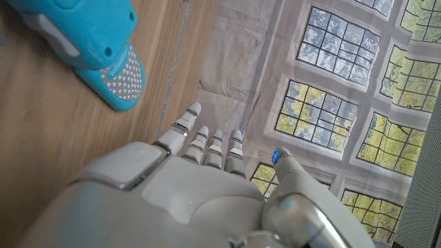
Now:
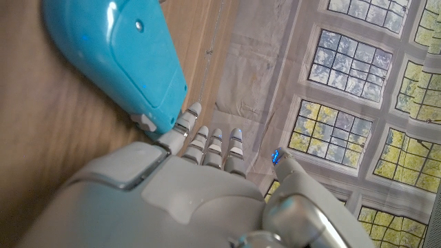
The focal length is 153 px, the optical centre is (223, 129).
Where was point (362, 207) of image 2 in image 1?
[345, 190]
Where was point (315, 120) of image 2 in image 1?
[303, 102]
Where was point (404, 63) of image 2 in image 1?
[390, 47]
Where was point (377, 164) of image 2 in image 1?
[361, 148]
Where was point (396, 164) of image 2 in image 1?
[378, 148]
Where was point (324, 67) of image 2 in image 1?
[313, 46]
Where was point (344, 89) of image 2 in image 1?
[333, 71]
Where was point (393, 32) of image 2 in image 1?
[382, 14]
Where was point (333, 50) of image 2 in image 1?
[322, 29]
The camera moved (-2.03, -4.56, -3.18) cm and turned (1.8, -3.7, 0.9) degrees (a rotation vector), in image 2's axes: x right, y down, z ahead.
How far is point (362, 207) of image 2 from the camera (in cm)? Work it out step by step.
Same point in image 1: (345, 190)
Lens distortion: small, but non-square pixels can throw off triangulation
Depth by eye ≈ 57.2 cm
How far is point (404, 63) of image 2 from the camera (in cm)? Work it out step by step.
Same point in image 1: (390, 47)
Lens distortion: small, but non-square pixels can throw off triangulation
Depth by eye ≈ 54.4 cm
